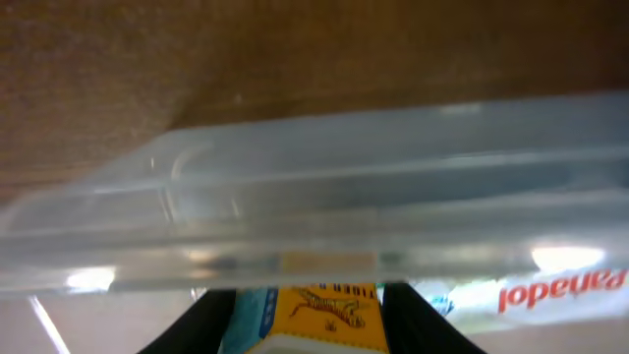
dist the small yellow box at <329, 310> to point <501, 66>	11 centimetres
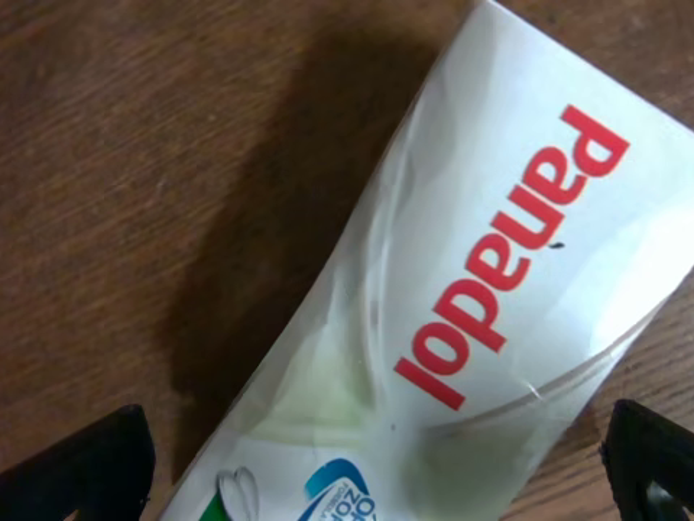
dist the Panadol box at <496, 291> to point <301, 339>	3 centimetres
